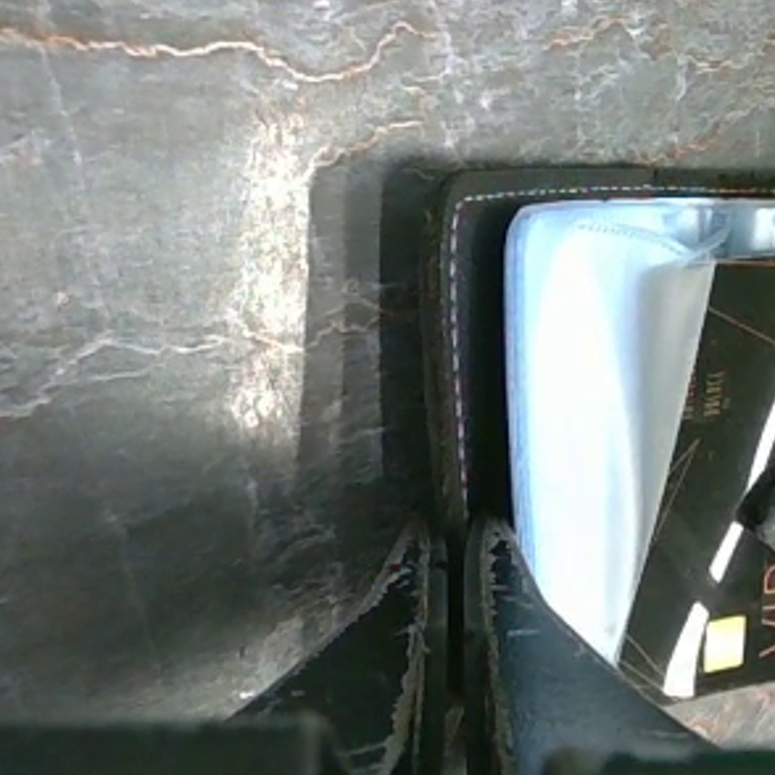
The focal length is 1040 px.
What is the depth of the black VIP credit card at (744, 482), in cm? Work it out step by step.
Physical size ~ 8.2 cm
Endpoints: (728, 686), (762, 263)
Apparent size = sqrt((762 - 728)**2 + (686 - 263)**2) = 424 px
Depth = focal length * physical size / apparent size = 1040 * 8.2 / 424 = 20.1 cm
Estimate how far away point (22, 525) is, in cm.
10.8
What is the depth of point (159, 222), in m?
0.11
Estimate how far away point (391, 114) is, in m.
0.13
